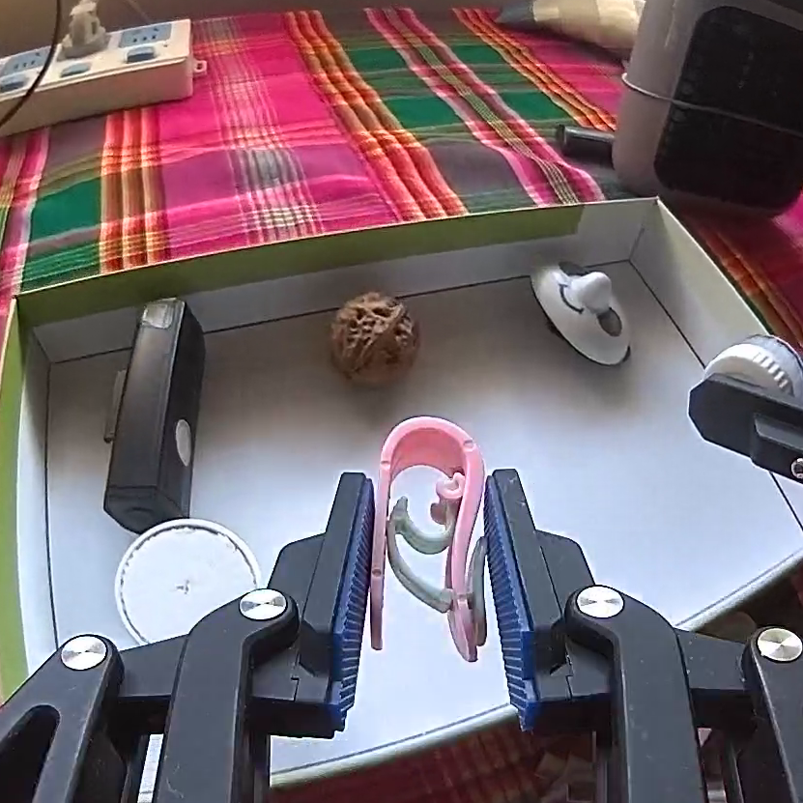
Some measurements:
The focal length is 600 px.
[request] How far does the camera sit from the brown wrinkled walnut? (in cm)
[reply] 17.3
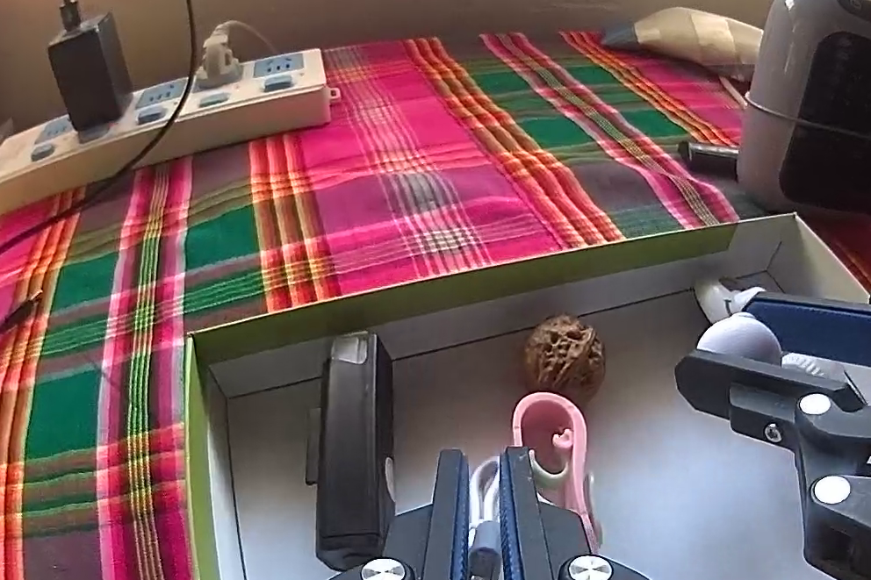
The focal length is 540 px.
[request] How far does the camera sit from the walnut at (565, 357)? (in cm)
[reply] 16.0
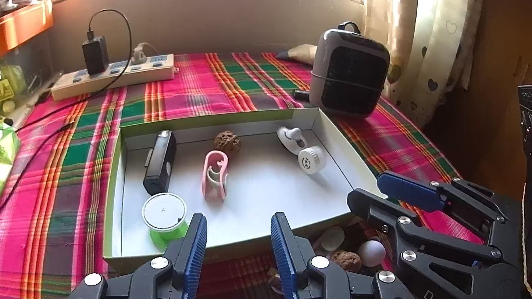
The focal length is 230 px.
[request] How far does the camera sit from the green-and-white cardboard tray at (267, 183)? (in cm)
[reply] 22.0
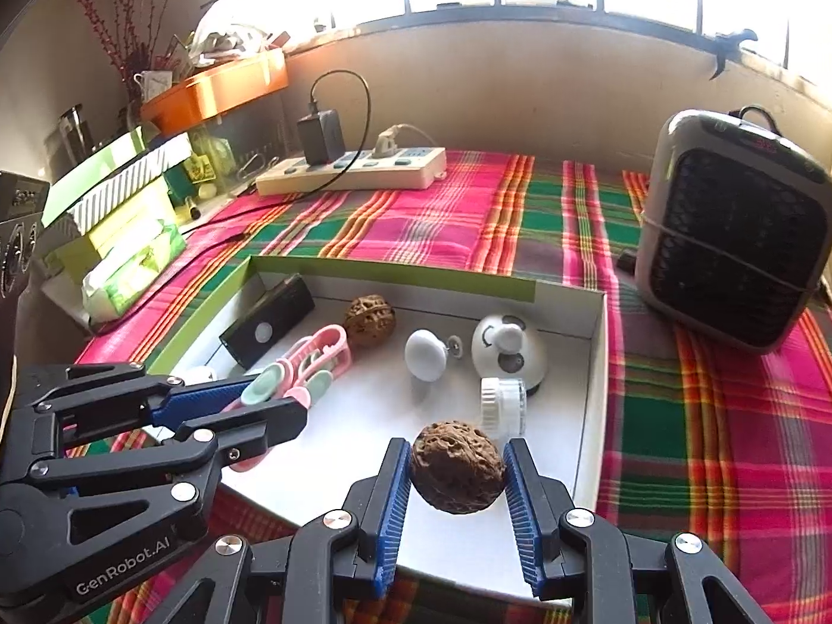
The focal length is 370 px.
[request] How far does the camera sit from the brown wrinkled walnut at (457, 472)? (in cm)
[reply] 10.0
